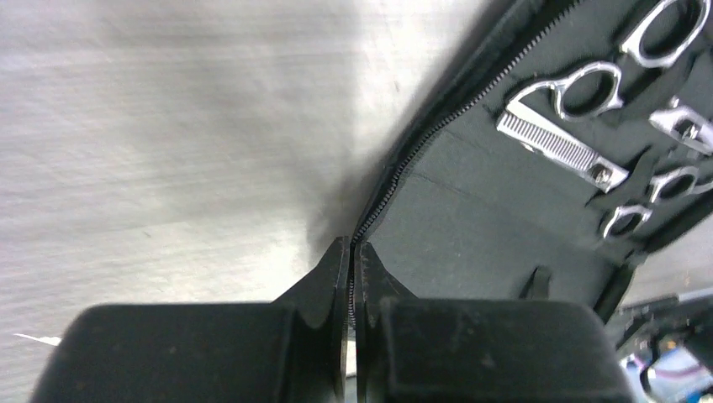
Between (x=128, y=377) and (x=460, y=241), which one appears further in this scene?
(x=460, y=241)

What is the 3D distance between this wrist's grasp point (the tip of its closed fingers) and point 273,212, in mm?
34

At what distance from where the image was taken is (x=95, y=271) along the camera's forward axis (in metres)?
0.145

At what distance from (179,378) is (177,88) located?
0.338 ft

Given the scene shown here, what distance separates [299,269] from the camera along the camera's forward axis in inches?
6.94

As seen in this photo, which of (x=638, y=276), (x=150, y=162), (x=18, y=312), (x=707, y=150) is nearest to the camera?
(x=150, y=162)

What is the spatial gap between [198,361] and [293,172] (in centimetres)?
11.3

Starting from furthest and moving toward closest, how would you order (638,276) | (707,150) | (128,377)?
(638,276), (707,150), (128,377)

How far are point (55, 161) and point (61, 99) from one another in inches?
0.88

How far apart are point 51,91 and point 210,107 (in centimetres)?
4.2

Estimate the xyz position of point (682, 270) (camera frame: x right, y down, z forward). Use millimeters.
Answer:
(278, 59, 306)

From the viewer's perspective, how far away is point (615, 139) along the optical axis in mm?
172

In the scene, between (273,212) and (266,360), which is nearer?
(266,360)

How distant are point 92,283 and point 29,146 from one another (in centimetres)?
6.4

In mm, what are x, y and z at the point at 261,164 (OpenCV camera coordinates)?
(-35, -14, 135)

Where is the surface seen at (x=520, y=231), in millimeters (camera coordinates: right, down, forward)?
(88, 16, 195)

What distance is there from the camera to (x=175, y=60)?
0.106 metres

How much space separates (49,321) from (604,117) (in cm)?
25.9

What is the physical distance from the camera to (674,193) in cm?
20.8

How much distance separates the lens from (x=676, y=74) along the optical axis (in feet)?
0.515

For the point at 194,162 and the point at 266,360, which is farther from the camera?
the point at 194,162

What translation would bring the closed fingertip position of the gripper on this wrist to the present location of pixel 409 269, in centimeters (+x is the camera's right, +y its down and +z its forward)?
(3.0, 1.6, 3.8)

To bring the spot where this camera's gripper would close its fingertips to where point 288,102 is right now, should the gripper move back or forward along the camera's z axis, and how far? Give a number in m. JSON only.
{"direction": "back", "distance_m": 0.026}

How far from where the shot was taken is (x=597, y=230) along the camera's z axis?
0.216 m

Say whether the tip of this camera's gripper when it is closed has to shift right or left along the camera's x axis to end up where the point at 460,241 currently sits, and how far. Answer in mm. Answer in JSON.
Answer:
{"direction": "right", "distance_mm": 56}

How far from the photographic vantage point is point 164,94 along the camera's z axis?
4.36 inches

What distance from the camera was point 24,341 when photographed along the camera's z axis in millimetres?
158
